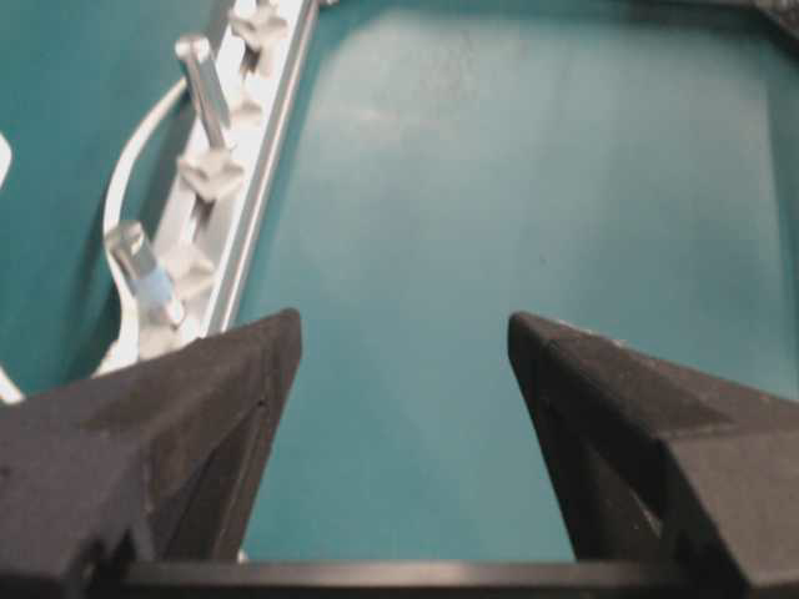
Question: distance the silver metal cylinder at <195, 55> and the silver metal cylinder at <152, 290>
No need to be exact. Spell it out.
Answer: eight centimetres

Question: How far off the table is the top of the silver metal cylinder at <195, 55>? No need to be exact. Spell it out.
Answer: eight centimetres

